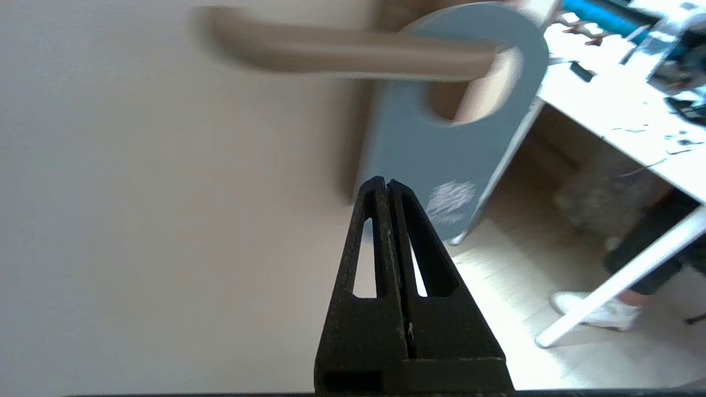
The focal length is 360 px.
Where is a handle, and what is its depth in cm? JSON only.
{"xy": [295, 48], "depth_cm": 13.7}
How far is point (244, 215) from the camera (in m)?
0.310
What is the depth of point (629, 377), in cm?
123.4
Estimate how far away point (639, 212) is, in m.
1.540
